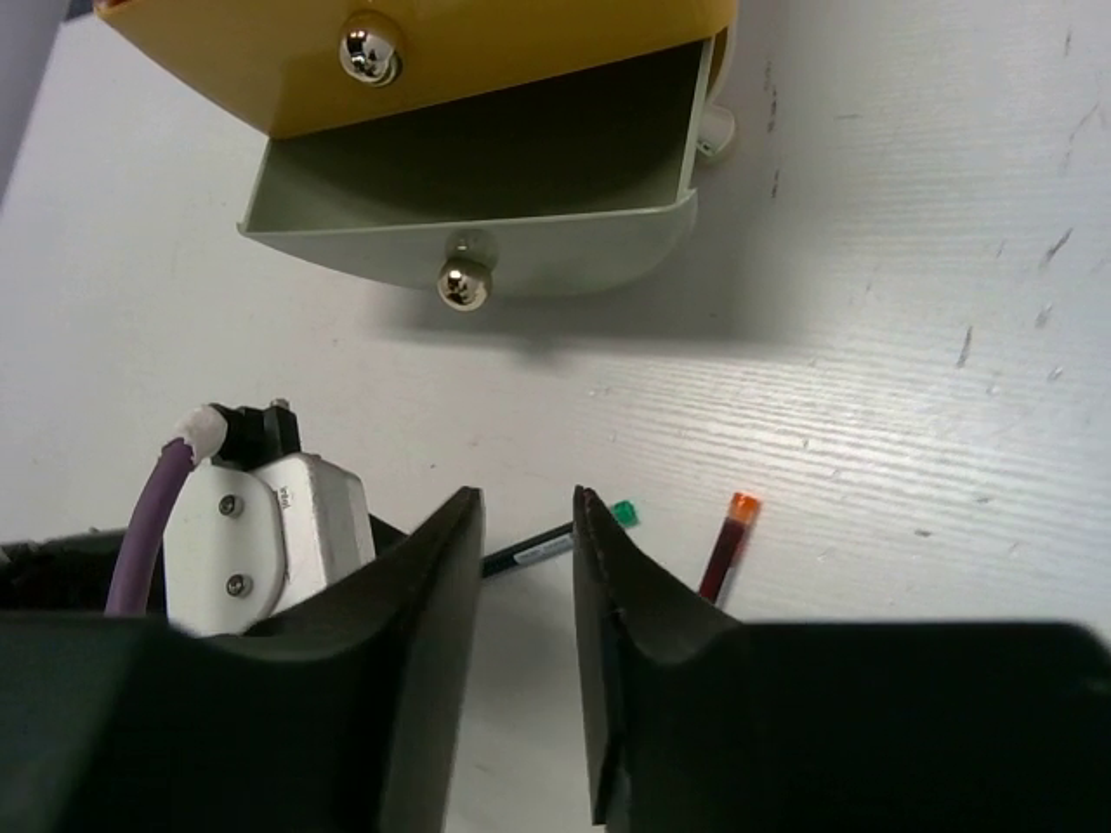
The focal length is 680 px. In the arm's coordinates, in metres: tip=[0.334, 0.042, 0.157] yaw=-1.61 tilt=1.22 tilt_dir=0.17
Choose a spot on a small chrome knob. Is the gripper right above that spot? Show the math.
Small chrome knob: pixel (464, 287)
Where the gripper would land: (716, 553)
Offset right in the picture ~ -0.081 m
Offset up in the picture ~ 0.107 m
Picture right, in the arm's axes = (cos(yaw), sin(yaw)) = (cos(-1.61), sin(-1.61)) = (-0.039, -0.999)
Picture up, in the arm's axes = (-sin(yaw), cos(yaw)) = (0.999, -0.039)
Move = offset right * picture right + offset up * picture up = -0.081 * (-0.039, -0.999) + 0.107 * (0.999, -0.039) = (0.110, 0.077) m
New position = tip + move = (0.334, 0.042) + (0.110, 0.077) = (0.444, 0.119) m
Distance to move = sqrt(0.110**2 + 0.077**2) = 0.134 m
Lined up (within 0.02 m)? 0.134 >= 0.02, so no
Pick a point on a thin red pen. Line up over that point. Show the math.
Thin red pen: pixel (742, 512)
Where the gripper would land: (716, 553)
Offset right in the picture ~ 0.011 m
Offset up in the picture ~ 0.015 m
Picture right, in the arm's axes = (cos(yaw), sin(yaw)) = (cos(-1.61), sin(-1.61)) = (-0.039, -0.999)
Picture up, in the arm's axes = (-sin(yaw), cos(yaw)) = (0.999, -0.039)
Move = offset right * picture right + offset up * picture up = 0.011 * (-0.039, -0.999) + 0.015 * (0.999, -0.039) = (0.015, -0.012) m
New position = tip + move = (0.334, 0.042) + (0.015, -0.012) = (0.349, 0.030) m
Distance to move = sqrt(0.015**2 + (-0.012)**2) = 0.019 m
Lined up already (within 0.02 m)? 0.019 < 0.02, so yes
